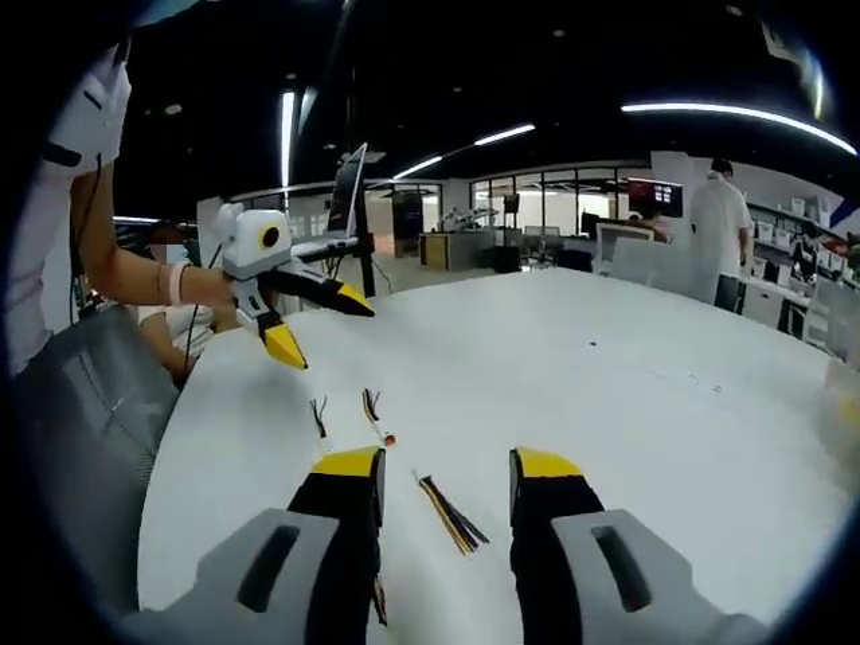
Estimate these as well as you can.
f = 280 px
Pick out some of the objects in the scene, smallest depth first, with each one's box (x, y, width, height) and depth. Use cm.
- black yellow wire bundle: [413, 470, 76, 85], 14.1 cm
- black yellow wire bundle: [361, 388, 35, 59], 28.9 cm
- black monitor: [328, 144, 39, 92], 66.8 cm
- gray chair: [609, 238, 48, 48], 86.8 cm
- black monitor: [628, 177, 55, 41], 225.6 cm
- black monitor: [580, 212, 22, 27], 436.3 cm

